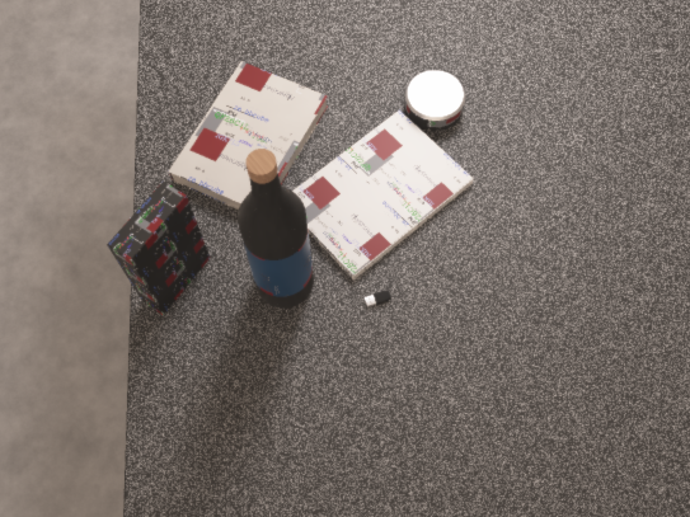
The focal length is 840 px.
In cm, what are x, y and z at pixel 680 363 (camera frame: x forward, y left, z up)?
(104.6, -41.9, -13.2)

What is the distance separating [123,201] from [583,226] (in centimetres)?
130.7

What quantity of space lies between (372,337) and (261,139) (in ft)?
1.047

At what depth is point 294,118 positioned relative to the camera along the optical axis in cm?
117.3

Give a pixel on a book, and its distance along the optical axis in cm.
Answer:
(379,193), 113.5 cm

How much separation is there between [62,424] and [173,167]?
958 mm

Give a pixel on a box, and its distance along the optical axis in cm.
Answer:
(160, 248), 97.2 cm

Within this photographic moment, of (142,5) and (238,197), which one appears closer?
(238,197)

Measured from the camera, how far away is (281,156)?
1148mm

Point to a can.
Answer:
(433, 100)

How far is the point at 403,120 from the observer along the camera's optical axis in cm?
118.3

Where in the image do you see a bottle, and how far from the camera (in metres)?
[275, 235], 0.904 metres

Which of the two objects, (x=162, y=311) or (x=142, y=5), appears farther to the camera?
(x=142, y=5)

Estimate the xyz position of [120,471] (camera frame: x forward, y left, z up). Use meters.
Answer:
(1.818, 0.488, -0.463)

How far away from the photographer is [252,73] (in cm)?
120.6

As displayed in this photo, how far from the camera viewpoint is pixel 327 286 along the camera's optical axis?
1.095 meters

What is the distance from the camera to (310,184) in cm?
114.2

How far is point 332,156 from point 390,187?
9.9 centimetres

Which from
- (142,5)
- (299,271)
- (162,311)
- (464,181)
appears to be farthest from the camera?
(142,5)

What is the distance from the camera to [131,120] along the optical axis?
219.5 cm

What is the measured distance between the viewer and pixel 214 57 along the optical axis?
4.099 feet
